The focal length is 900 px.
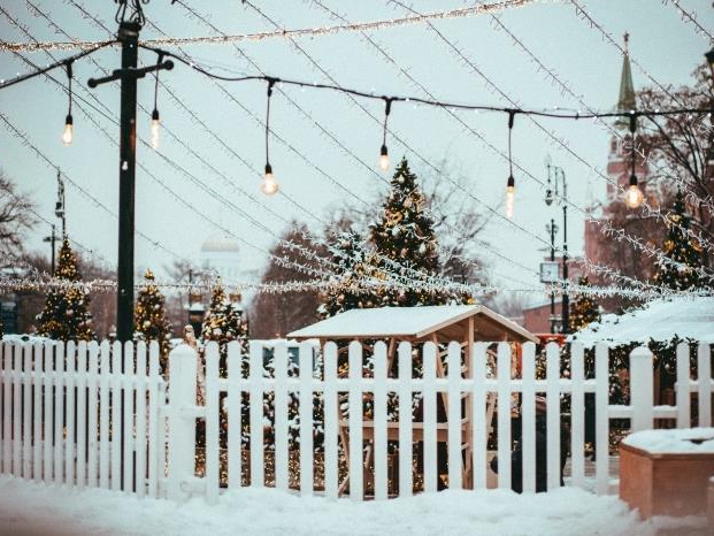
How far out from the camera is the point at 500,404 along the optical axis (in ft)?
23.4

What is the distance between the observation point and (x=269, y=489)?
7.30 m

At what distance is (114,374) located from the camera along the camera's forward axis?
8.12 metres

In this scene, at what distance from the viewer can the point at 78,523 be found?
6.90 metres

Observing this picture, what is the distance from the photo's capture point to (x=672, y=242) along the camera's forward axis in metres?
27.4

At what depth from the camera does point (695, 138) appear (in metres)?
28.8

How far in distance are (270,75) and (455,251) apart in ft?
93.2

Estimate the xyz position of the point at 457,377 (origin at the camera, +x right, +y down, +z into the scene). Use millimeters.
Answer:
(787, 864, 7033)

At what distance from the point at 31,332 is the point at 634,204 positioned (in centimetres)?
4912

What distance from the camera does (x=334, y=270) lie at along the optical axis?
26.7 m

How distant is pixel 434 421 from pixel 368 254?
51.3 ft

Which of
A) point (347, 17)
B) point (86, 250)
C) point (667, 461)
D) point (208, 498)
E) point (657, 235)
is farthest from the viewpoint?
point (657, 235)

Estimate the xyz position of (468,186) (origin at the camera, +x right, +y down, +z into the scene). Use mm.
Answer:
(5096, -3703, 40850)

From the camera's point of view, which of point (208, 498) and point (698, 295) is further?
point (698, 295)

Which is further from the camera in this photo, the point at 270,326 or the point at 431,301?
the point at 270,326

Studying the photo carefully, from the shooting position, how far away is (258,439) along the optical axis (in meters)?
7.38

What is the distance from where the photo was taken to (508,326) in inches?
471

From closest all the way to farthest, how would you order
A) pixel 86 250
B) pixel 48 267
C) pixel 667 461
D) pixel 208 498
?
pixel 667 461 → pixel 208 498 → pixel 86 250 → pixel 48 267

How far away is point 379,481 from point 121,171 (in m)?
4.09

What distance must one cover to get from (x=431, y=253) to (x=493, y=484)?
40.9 ft

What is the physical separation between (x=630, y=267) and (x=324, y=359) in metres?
47.7

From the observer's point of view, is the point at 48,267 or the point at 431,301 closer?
the point at 431,301

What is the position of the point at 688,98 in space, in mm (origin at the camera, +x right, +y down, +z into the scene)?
(10515, -5385, 28262)
